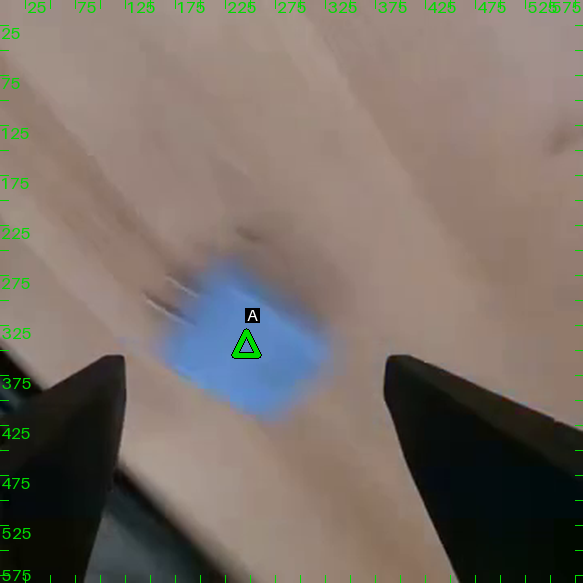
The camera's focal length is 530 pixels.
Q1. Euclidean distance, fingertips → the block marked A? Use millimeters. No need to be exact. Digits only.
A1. 103

